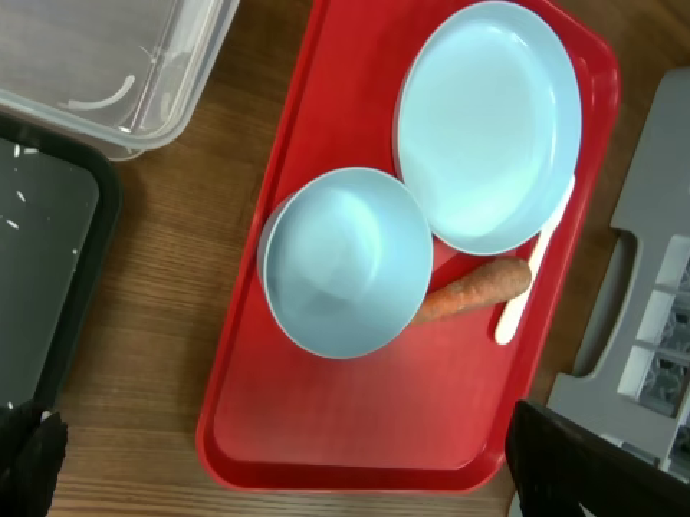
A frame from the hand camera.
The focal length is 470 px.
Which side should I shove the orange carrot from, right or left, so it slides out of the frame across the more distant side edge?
right
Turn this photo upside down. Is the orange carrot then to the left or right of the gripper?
left
